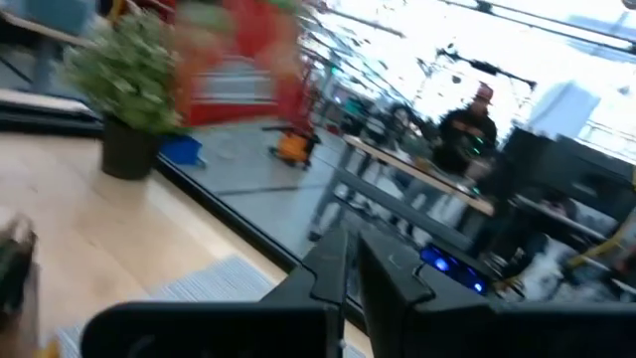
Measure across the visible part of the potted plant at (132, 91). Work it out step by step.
Physical size ≈ 15.6 cm
Edge pixels: (107, 28), (157, 150)
Size in the image = sqrt((157 - 107)^2 + (150 - 28)^2) = 132 px
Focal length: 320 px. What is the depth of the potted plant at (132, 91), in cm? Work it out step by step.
Depth = focal length * physical size / size in the image = 320 * 15.6 / 132 = 37.8 cm
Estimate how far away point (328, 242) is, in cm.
9.0
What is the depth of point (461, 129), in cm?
282.7
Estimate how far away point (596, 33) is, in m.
2.58
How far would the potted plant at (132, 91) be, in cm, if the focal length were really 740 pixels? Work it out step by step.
Depth = focal length * physical size / size in the image = 740 * 15.6 / 132 = 87.5 cm
